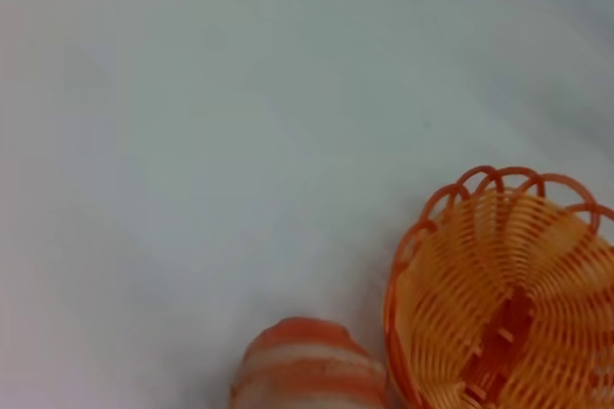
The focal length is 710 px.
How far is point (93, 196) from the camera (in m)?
0.309
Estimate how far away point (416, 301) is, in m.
0.310
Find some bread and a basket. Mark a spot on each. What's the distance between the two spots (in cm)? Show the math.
Bread: at (310, 373), depth ~ 24.2 cm
Basket: at (544, 254), depth ~ 35.8 cm
Gap in the image plane ~ 12.7 cm
Depth gap = 35.8 - 24.2 = 11.6 cm
Total distance = sqrt(gap in the image plane**2 + depth gap**2) = sqrt(12.7**2 + 11.6**2) = 17.2 cm
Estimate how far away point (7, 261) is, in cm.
27.3
